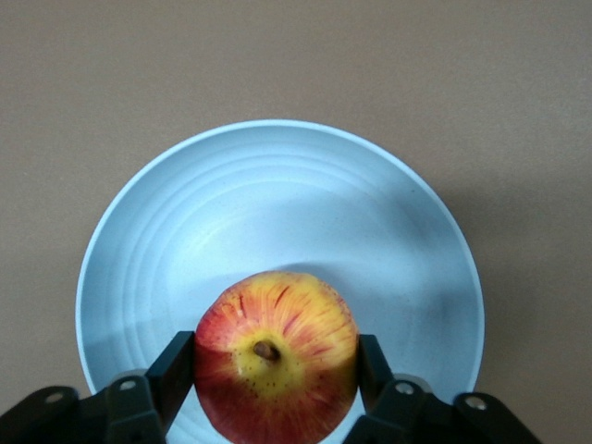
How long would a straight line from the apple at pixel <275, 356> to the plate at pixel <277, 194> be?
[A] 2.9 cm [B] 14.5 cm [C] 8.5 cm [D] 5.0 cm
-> C
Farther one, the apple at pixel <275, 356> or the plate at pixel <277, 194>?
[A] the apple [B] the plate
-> B
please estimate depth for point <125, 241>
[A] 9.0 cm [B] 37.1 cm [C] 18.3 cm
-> C
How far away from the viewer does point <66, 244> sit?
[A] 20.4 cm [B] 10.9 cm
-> A
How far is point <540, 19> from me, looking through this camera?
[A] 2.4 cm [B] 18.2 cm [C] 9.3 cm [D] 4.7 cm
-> B
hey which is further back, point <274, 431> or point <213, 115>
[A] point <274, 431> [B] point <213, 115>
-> B
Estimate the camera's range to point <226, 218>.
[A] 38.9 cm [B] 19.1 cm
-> B
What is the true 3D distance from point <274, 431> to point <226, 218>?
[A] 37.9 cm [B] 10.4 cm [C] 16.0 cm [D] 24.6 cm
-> B
